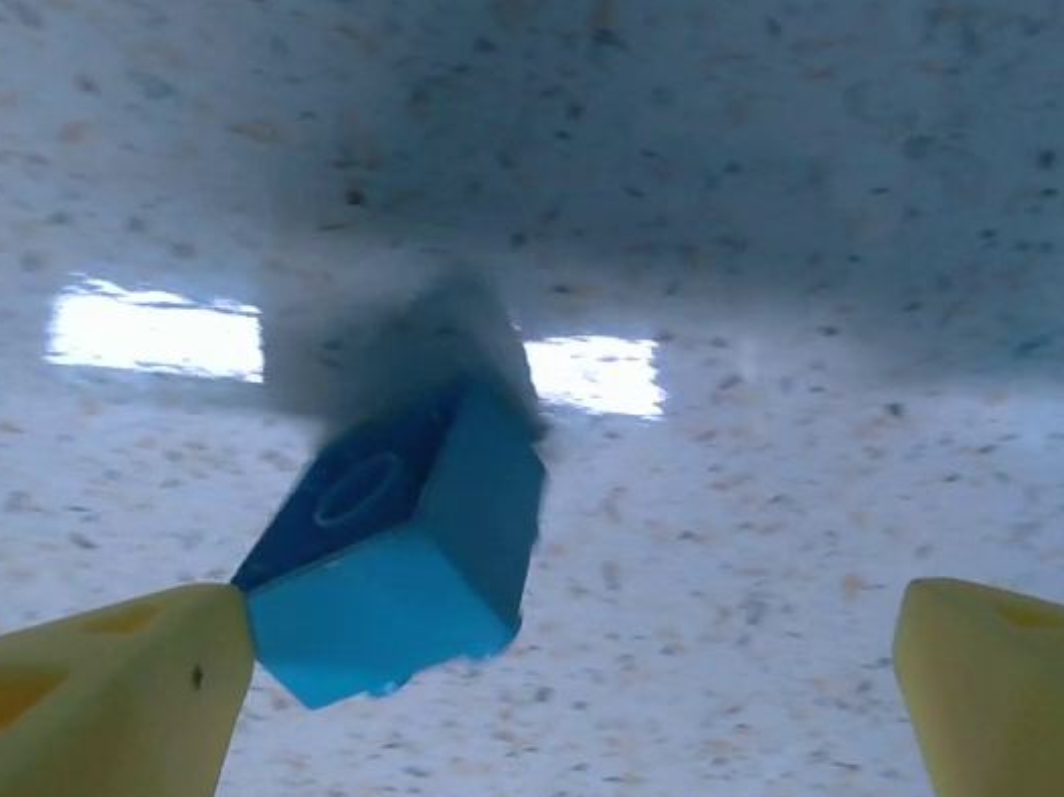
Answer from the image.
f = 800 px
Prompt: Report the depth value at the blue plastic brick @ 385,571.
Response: 9.0 centimeters

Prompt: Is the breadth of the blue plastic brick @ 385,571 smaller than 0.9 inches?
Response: no

